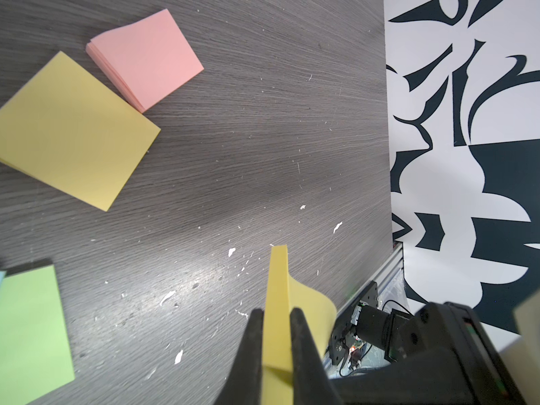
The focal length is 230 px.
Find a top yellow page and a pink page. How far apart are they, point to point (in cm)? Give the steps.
Top yellow page: pixel (67, 132), depth: about 15.2 cm
Pink page: pixel (145, 49), depth: about 18.0 cm
Gap in the image plane: about 7.9 cm
Depth gap = 18.0 - 15.2 = 2.8 cm
Total distance = sqrt(gap in the image plane^2 + depth gap^2) = sqrt(7.9^2 + 2.8^2) = 8.4 cm
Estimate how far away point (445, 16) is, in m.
0.534
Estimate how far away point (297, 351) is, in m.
0.070
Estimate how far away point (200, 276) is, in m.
0.234
